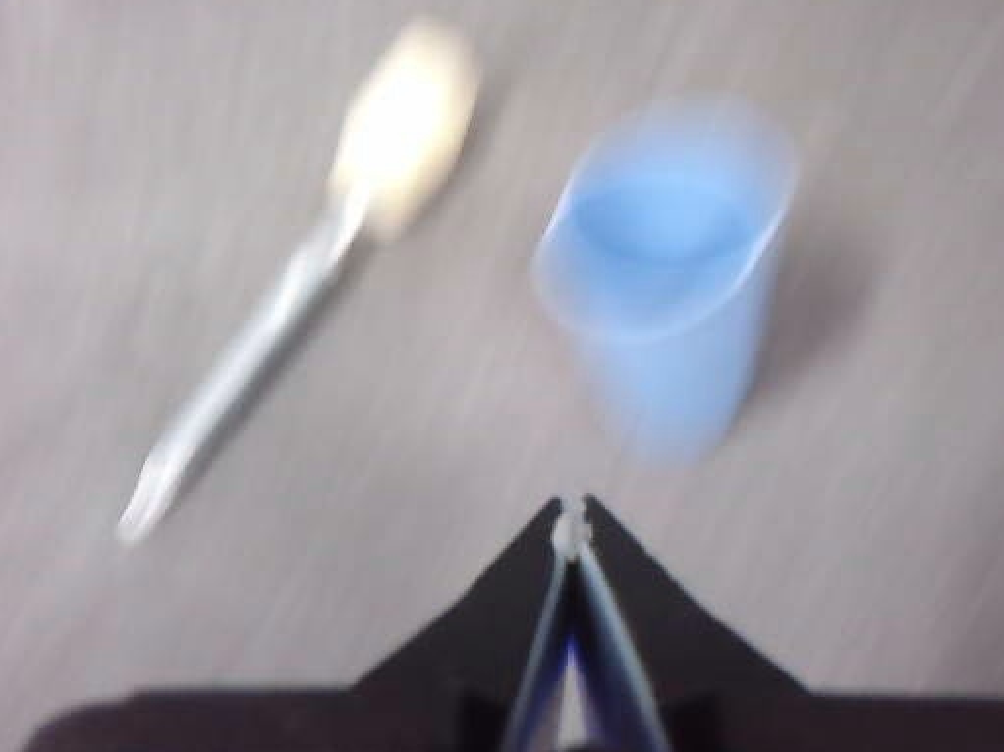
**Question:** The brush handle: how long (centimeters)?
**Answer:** 21 cm.

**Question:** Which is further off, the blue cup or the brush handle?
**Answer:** The brush handle.

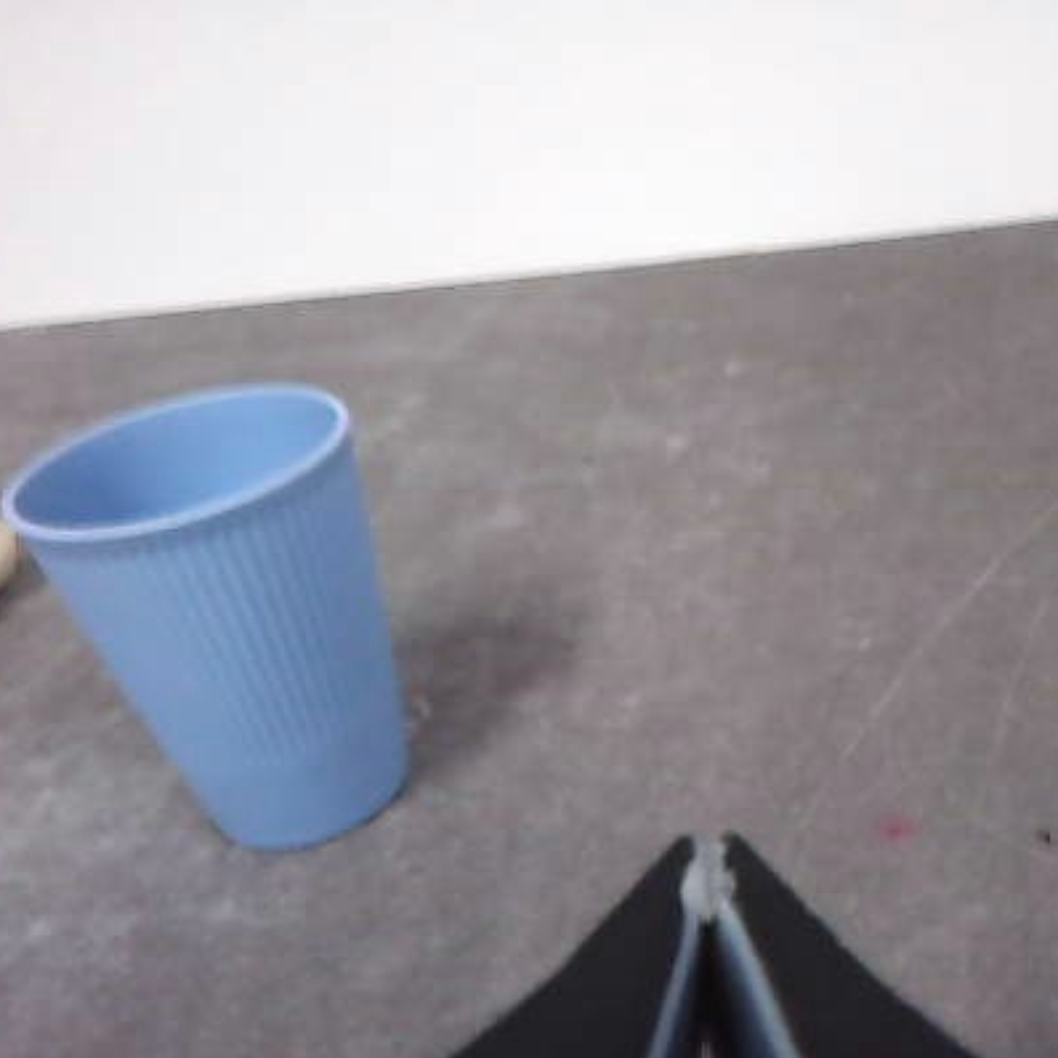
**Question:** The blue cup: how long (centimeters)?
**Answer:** 12 cm.

